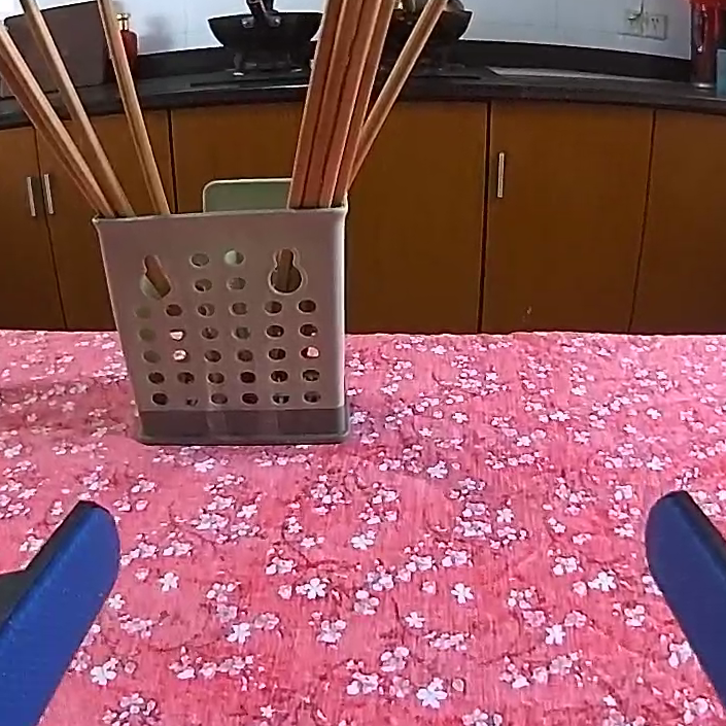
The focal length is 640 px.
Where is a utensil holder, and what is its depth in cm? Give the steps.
Location: (233, 359)
Edges: (219, 182), (223, 443)
Apparent size = sqrt((223 - 219)**2 + (443 - 182)**2) = 261 px
Physical size ~ 15.6 cm
Distance = focal length * physical size / apparent size = 640 * 15.6 / 261 = 38.3 cm
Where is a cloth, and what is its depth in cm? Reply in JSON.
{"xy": [387, 713], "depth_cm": 20.7}
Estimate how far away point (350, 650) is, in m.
0.236
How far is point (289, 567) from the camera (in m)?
0.277
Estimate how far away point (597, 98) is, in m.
1.396
